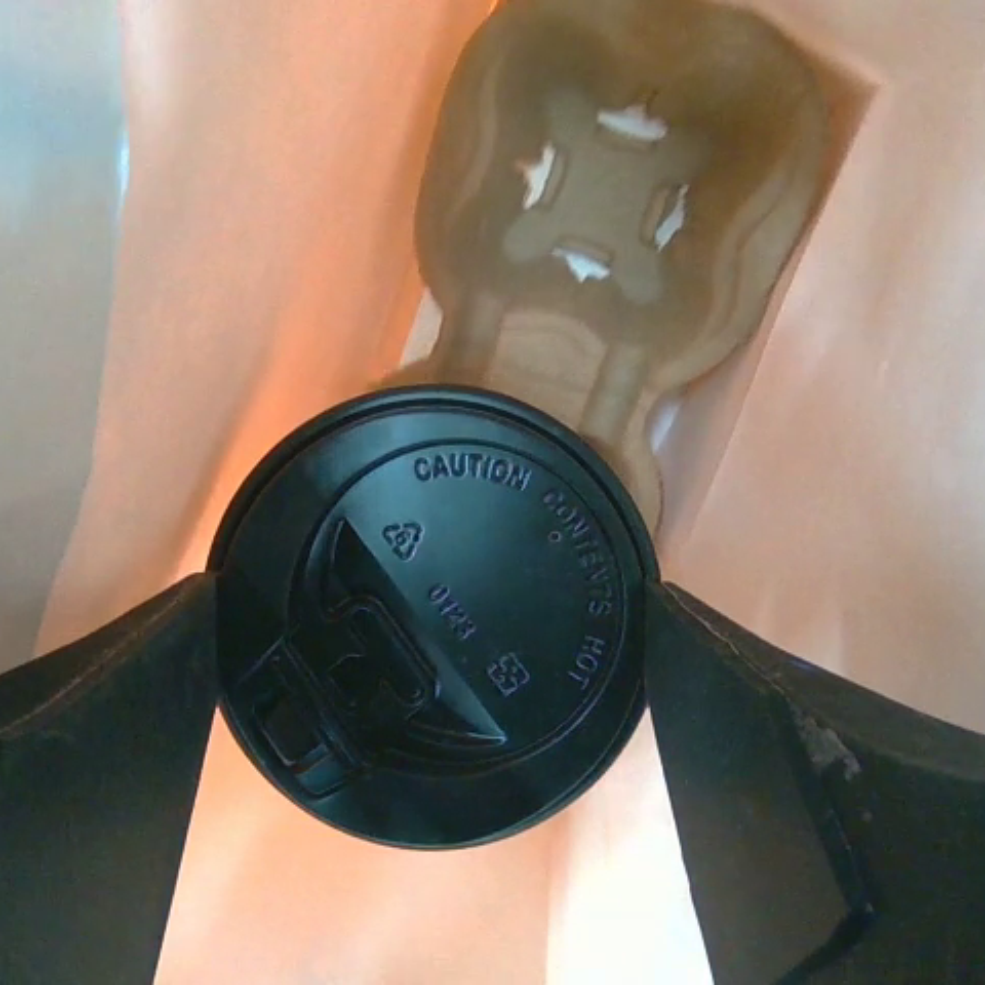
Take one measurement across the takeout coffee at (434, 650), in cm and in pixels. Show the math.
Real span ≈ 8.1 cm
Edges: (434, 388), (434, 848)
Span in pixels = 848 − 388 = 460 px
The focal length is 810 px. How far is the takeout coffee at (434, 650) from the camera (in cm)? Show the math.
Depth = focal length × real span ÷ span in pixels = 810 × 8.1 ÷ 460 = 14.3 cm
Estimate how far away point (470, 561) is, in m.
0.145
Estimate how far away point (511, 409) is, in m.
0.145
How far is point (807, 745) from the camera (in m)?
0.082
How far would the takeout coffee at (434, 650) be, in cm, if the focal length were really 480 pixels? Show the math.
Depth = focal length × real span ÷ span in pixels = 480 × 8.1 ÷ 460 = 8.5 cm
